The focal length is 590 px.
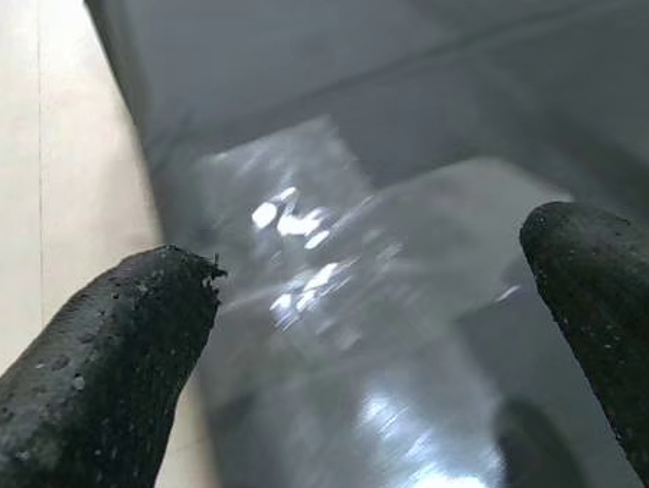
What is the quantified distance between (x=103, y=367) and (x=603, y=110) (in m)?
0.218

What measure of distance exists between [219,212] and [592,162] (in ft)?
0.449

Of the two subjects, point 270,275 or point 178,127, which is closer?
point 270,275

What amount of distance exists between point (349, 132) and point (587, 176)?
9.3 centimetres

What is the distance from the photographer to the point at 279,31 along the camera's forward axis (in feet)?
1.001

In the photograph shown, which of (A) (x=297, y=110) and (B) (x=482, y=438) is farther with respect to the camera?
(A) (x=297, y=110)

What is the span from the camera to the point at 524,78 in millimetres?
248

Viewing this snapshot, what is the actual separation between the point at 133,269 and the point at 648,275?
67 mm

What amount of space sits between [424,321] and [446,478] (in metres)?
0.045

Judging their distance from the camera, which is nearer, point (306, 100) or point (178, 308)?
point (178, 308)

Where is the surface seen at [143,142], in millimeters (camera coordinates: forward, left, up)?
(261, 79, 45)

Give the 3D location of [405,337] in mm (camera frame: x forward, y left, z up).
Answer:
(176, -24, -27)

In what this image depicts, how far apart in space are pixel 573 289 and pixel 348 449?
0.089 metres

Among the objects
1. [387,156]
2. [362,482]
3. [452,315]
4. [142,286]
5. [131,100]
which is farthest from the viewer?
[131,100]

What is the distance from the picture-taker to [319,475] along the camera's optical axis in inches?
6.06

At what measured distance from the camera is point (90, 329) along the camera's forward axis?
2.81 inches

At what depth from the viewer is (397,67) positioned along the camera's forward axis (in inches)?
10.57

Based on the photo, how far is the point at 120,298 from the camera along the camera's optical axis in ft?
0.255

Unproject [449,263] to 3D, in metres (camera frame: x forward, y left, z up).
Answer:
(0.190, -0.040, -0.006)

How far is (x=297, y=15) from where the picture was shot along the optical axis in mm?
314

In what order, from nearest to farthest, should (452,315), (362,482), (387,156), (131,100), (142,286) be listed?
(142,286)
(362,482)
(452,315)
(387,156)
(131,100)

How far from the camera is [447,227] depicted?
200 millimetres

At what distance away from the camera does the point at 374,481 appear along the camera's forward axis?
0.151 metres
